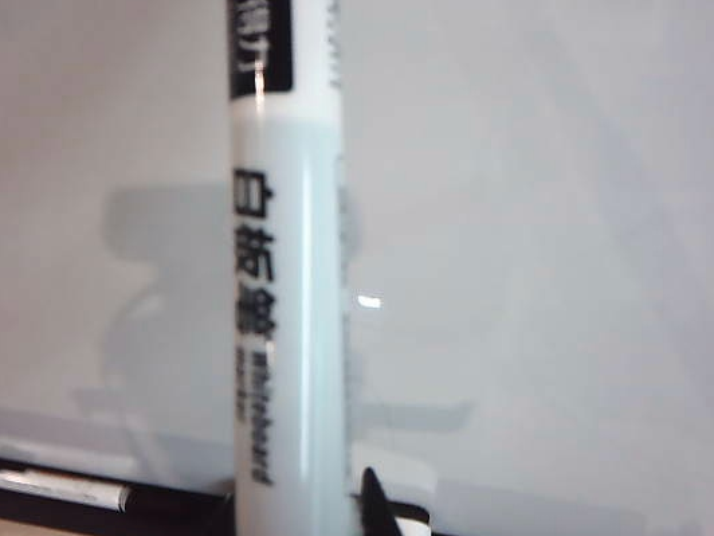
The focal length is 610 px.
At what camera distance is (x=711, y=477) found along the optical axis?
33.1cm

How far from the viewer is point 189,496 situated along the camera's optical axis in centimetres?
42.3

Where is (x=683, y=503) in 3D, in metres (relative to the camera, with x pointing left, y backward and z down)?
(-0.178, -0.335, 0.128)

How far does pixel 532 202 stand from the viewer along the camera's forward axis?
1.069 ft

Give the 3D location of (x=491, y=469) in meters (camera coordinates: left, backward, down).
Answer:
(-0.076, -0.347, 0.113)

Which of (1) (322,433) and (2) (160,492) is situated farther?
(2) (160,492)

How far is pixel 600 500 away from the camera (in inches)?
13.42

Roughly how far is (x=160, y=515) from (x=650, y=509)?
30.8 cm

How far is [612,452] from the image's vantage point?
0.336 metres

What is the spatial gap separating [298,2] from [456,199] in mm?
252

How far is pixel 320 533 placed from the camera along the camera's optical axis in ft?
0.266

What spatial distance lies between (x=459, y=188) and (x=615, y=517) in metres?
0.202

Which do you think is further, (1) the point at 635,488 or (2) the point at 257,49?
(1) the point at 635,488

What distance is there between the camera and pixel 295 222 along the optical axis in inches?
3.34

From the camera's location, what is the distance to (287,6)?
0.280 ft

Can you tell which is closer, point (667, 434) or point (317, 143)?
point (317, 143)

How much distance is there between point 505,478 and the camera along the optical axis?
348 mm

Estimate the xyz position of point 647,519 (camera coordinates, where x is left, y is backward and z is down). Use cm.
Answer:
(-16.1, -34.1, 13.9)

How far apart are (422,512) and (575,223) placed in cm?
19.6

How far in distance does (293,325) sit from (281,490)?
0.021 meters
